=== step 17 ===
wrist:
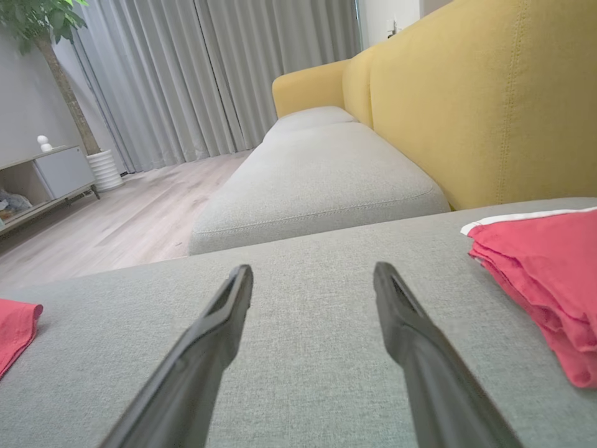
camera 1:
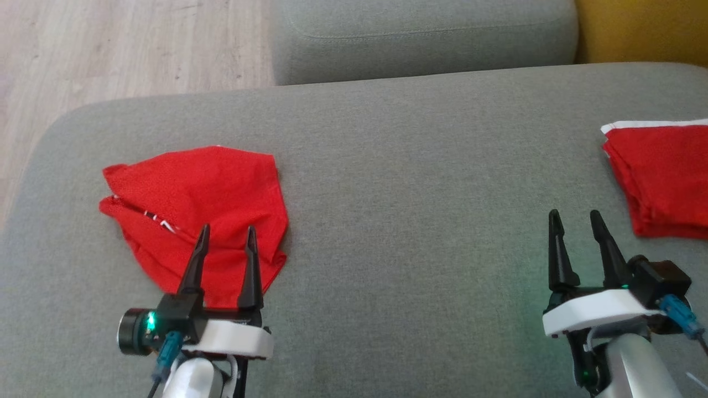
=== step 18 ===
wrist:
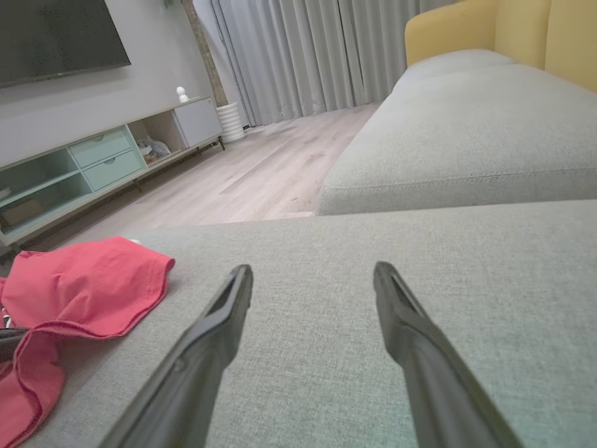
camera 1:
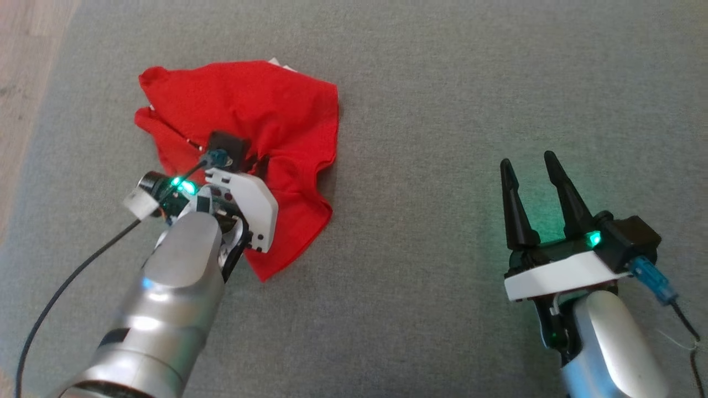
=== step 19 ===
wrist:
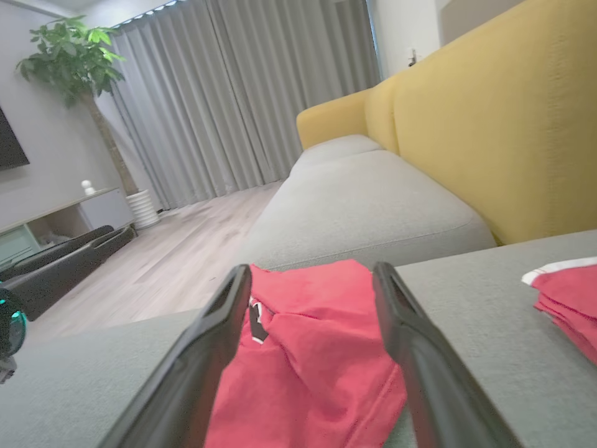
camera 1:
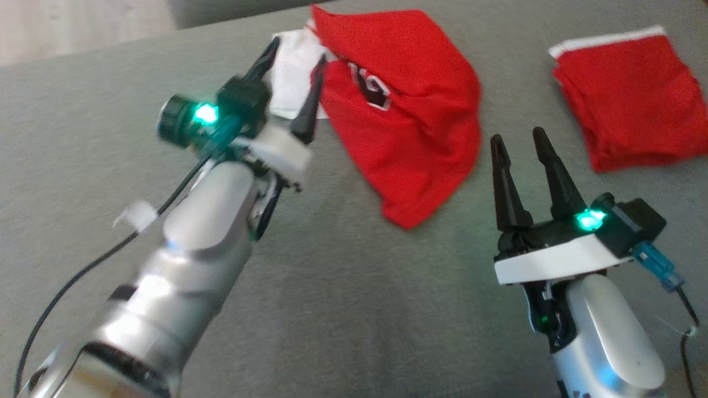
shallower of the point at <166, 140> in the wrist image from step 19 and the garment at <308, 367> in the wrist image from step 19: The garment at <308, 367> in the wrist image from step 19
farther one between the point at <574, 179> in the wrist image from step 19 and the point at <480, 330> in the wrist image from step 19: The point at <574, 179> in the wrist image from step 19
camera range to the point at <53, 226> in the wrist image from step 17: 2.28 m
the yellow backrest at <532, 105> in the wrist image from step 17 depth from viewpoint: 0.45 m
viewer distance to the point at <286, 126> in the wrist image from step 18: 3.38 m
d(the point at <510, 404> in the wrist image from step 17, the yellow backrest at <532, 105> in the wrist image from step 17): 0.47 m
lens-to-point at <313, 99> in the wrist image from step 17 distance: 2.70 m
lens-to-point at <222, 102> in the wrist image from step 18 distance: 3.22 m
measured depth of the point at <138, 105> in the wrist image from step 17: 3.49 m
